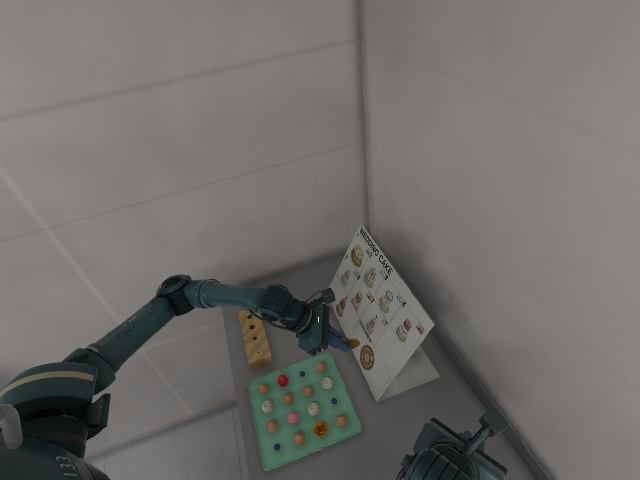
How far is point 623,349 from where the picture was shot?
0.503m

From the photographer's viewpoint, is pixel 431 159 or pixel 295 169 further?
pixel 295 169

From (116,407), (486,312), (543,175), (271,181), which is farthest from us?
(116,407)

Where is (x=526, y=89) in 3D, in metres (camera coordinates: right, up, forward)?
(0.299, 0.218, 0.525)

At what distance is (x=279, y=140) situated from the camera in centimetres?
108.9

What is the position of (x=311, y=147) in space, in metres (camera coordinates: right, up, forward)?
(-0.027, 0.289, 1.136)

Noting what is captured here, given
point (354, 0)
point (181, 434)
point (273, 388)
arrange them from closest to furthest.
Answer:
point (354, 0)
point (273, 388)
point (181, 434)

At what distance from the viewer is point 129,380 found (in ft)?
4.879

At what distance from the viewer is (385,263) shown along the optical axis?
3.313ft

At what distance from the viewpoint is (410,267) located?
45.03 inches

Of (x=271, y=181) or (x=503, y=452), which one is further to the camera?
(x=271, y=181)

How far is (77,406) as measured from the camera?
0.640 metres

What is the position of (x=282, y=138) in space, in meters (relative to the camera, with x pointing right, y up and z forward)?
(-0.112, 0.304, 1.088)

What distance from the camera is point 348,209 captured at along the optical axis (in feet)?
4.362

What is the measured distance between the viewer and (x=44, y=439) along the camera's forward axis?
57.8cm

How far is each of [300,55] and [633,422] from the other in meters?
1.010

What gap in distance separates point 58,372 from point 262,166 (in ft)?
2.373

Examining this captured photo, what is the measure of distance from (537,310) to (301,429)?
641 mm

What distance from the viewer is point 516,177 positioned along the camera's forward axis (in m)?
0.596

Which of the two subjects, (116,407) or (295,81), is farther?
(116,407)

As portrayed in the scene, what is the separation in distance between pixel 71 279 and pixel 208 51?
811 mm

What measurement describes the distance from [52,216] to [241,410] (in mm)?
750

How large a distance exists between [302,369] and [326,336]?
1.129ft
